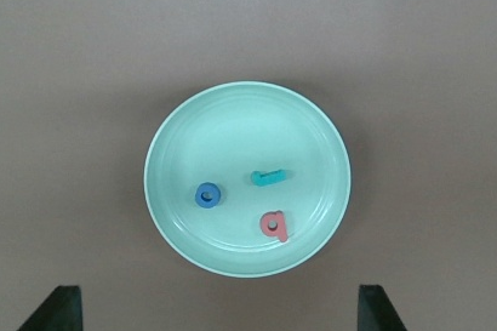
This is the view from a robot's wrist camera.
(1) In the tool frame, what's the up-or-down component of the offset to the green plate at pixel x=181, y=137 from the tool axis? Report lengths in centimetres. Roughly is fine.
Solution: up 2cm
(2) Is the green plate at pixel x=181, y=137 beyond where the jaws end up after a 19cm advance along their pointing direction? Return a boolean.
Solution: true
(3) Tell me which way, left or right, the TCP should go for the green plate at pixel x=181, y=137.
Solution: left
